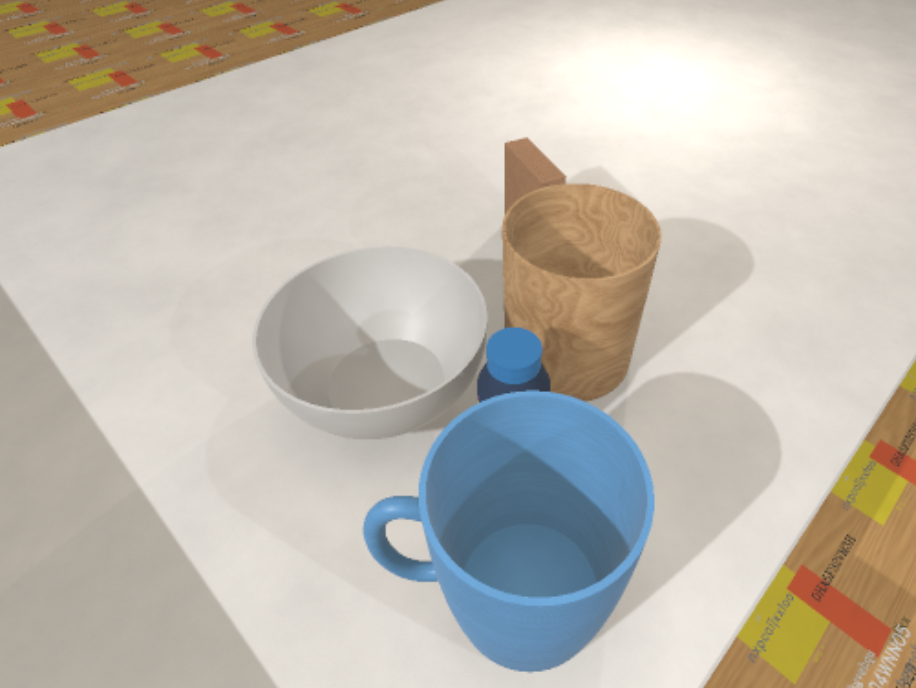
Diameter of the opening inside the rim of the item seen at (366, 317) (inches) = 5.5
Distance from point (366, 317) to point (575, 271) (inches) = 6.3
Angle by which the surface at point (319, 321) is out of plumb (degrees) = 29
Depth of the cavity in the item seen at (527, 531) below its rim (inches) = 4.5
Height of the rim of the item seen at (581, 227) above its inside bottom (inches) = 4.5
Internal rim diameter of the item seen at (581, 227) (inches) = 3.7
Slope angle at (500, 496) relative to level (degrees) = 84
